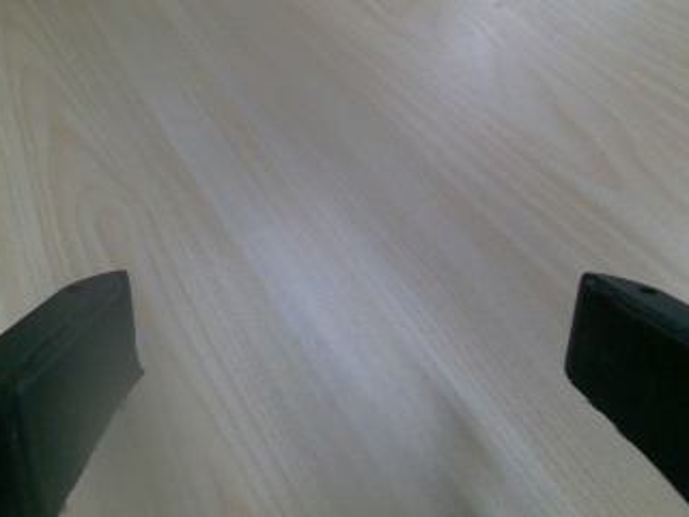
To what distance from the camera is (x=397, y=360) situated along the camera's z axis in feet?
0.471

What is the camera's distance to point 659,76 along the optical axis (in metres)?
0.210

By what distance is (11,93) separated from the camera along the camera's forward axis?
0.190 metres

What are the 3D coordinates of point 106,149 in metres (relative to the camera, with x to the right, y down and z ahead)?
(-0.094, -0.043, 0.178)

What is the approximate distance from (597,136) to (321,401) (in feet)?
0.490

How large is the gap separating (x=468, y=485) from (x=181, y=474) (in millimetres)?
78

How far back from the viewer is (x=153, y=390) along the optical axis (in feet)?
0.442

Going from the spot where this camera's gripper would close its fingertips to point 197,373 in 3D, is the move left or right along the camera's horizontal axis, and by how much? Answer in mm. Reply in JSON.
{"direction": "left", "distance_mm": 44}

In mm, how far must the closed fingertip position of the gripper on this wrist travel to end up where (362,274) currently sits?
45

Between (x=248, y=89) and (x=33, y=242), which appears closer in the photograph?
(x=33, y=242)

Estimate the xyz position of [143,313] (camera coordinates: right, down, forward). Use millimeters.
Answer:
(-65, 18, 146)

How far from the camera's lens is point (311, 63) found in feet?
0.676

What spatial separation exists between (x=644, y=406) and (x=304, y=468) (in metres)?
0.083

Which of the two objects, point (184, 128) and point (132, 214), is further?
point (184, 128)

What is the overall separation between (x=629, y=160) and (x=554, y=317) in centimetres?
7.8

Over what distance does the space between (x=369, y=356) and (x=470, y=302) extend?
0.038 meters

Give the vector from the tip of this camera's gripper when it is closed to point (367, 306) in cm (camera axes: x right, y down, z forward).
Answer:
(0.7, 0.9, 3.9)

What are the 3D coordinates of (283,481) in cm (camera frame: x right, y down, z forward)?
(-1.7, 6.0, 12.6)

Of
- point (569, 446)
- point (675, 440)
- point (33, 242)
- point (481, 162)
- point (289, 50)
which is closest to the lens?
point (675, 440)

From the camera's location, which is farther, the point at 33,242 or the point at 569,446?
the point at 33,242

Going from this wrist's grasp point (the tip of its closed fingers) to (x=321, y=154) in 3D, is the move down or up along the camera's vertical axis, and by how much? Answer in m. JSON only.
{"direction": "up", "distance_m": 0.047}

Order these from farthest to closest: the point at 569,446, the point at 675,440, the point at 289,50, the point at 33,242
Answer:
1. the point at 289,50
2. the point at 33,242
3. the point at 569,446
4. the point at 675,440

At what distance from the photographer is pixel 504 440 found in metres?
0.134

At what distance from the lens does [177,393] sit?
0.443 ft

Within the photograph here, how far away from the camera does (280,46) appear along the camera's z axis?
21.1 centimetres

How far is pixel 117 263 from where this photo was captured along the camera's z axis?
15.4 centimetres
